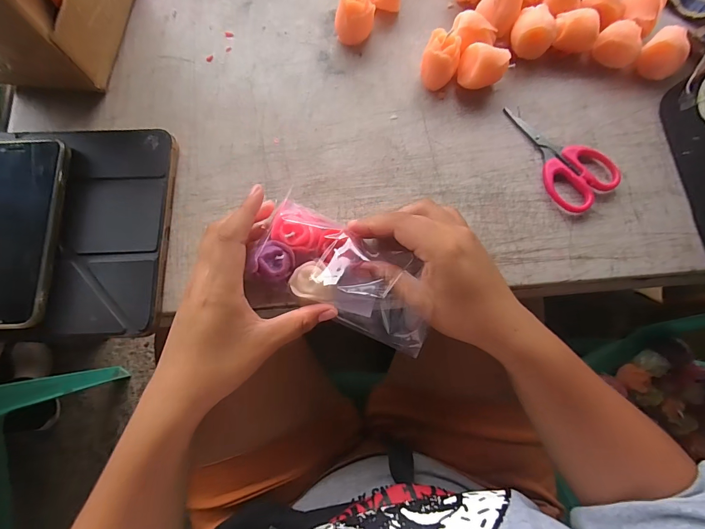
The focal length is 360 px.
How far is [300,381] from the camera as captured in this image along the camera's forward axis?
0.432 meters

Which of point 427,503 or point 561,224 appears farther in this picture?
point 561,224

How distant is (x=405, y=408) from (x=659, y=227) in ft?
1.021

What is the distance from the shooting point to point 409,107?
1.118 feet

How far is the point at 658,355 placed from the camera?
22.47 inches

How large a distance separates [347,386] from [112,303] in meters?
0.357

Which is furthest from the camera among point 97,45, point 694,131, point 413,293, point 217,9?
point 217,9

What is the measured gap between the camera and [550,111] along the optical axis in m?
0.338

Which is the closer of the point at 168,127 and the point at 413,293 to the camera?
the point at 413,293

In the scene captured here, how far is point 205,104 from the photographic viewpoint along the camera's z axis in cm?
34.5

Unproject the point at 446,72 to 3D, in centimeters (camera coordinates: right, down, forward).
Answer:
(8.4, -17.2, 32.6)

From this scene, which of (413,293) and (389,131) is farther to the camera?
(389,131)

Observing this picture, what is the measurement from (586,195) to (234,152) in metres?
0.313

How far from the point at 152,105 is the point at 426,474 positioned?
0.446m

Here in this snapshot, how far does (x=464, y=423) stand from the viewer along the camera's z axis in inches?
15.40

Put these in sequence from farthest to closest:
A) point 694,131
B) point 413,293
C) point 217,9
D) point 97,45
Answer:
point 217,9, point 97,45, point 694,131, point 413,293

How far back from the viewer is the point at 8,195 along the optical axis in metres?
0.297

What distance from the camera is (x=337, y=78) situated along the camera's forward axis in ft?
1.152

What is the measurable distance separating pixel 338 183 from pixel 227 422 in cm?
28.1

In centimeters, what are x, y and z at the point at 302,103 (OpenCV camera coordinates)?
(-4.7, -15.3, 34.5)

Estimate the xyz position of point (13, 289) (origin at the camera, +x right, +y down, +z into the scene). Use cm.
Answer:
(-26.1, 1.9, 27.9)

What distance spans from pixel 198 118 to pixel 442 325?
0.946 feet

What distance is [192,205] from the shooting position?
320 millimetres
